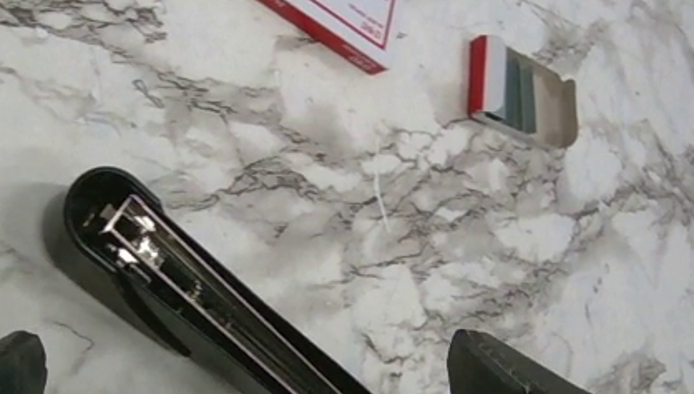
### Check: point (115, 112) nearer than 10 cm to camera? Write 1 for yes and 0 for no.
0

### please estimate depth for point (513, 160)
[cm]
About 38.1 cm from the camera.

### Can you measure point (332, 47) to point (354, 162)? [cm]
It comes to 4.6 cm.

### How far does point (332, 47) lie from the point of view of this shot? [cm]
29.2 cm from the camera.

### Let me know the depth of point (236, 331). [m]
It's 0.216 m away.

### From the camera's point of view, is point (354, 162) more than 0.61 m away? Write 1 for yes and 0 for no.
0

